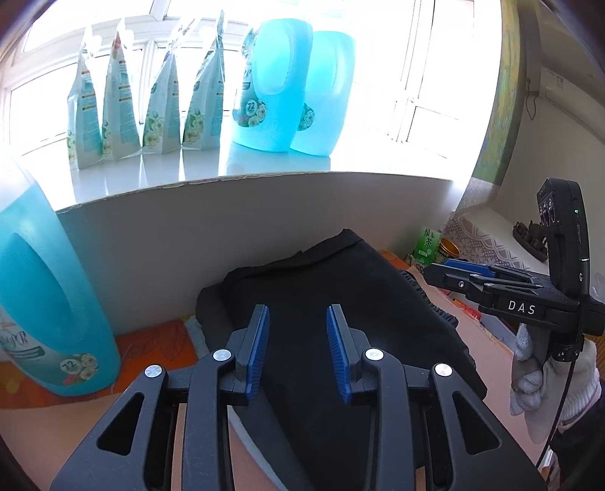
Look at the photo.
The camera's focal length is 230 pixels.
Depth to pixel x=342, y=207, please. [centimetres] Leave out the unit. 33.4
what's the real distance pixel x=313, y=244 to pixel x=342, y=207
[centimetres] Leave out the unit. 6.9
Taking pixel x=120, y=286 as the closer one, how much farther is pixel x=301, y=155, in centimetres? Leave out the unit. 14.3
